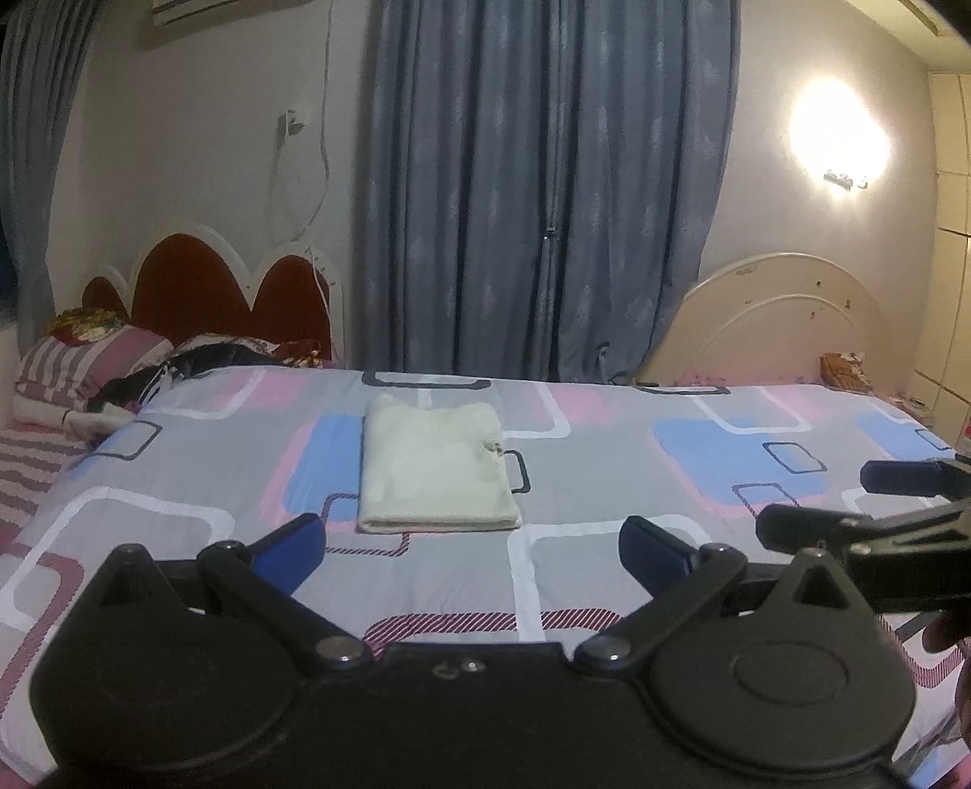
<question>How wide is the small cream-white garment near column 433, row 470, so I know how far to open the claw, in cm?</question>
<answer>17 cm</answer>
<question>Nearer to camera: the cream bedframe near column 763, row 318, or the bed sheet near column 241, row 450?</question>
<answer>It looks like the bed sheet is nearer.</answer>
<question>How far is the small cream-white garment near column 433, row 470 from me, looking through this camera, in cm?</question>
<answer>Maybe 53 cm.</answer>
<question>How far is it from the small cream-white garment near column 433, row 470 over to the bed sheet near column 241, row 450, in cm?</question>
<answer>I'd say 29 cm.</answer>
